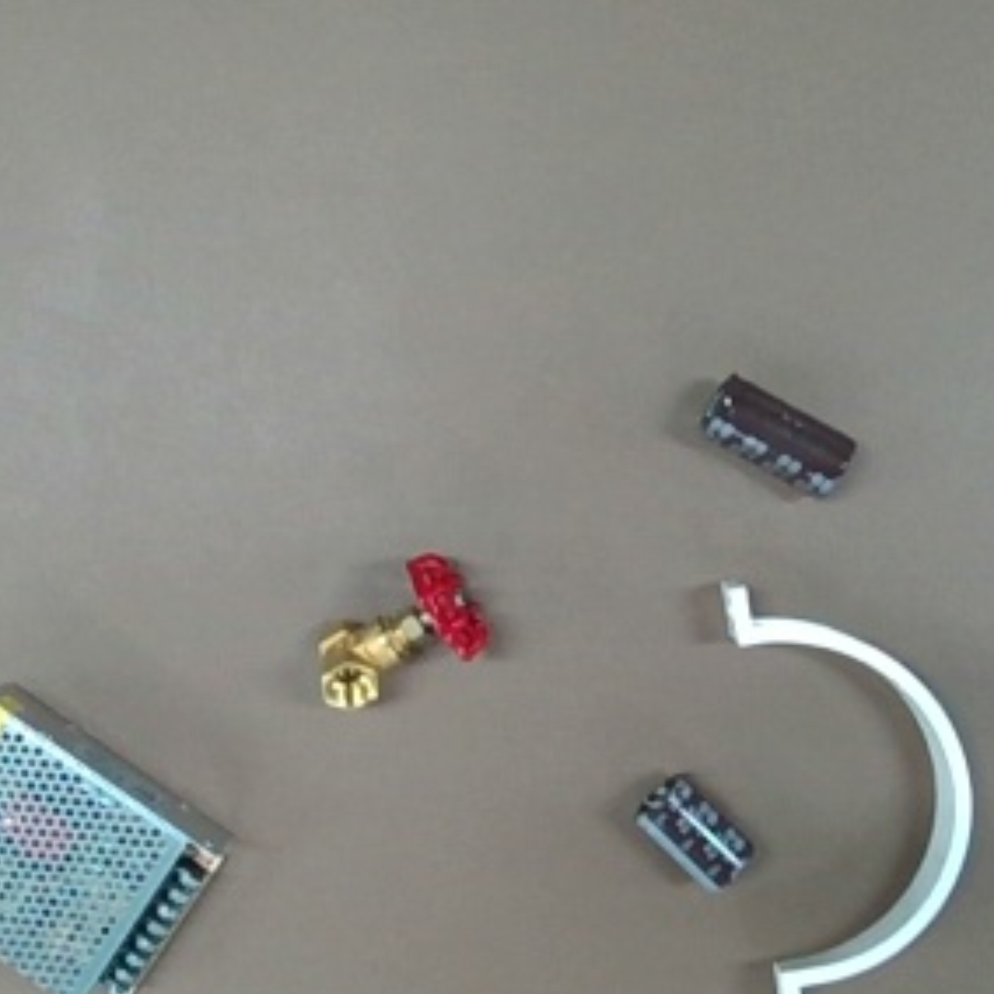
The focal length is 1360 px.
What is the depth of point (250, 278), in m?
0.61
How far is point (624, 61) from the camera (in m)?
0.59
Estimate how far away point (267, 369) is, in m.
0.62
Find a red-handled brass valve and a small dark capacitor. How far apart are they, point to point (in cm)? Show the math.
Red-handled brass valve: pixel (362, 652), depth ≈ 59.5 cm
Small dark capacitor: pixel (796, 449), depth ≈ 57.7 cm
Gap across the image ≈ 20.5 cm
Depth gap = 59.5 - 57.7 = 1.8 cm
Total distance = sqrt(gap across the image^2 + depth gap^2) = sqrt(20.5^2 + 1.8^2) = 20.6 cm
